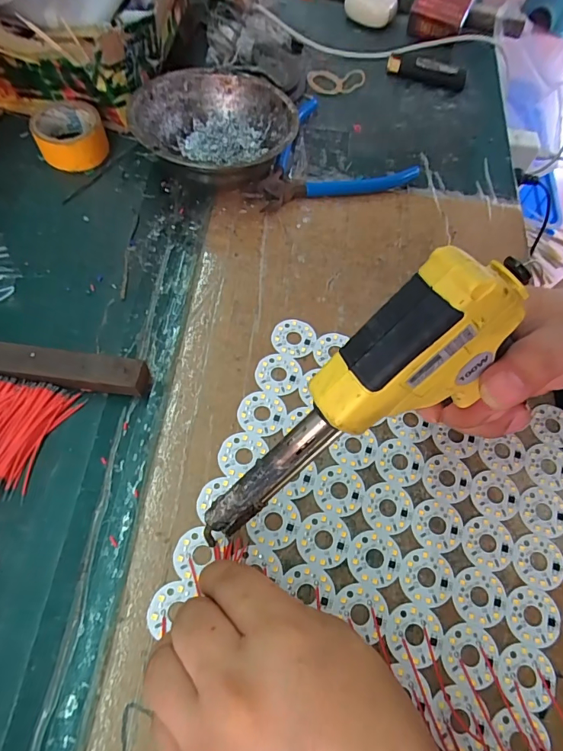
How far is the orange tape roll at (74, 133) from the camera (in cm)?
35.1
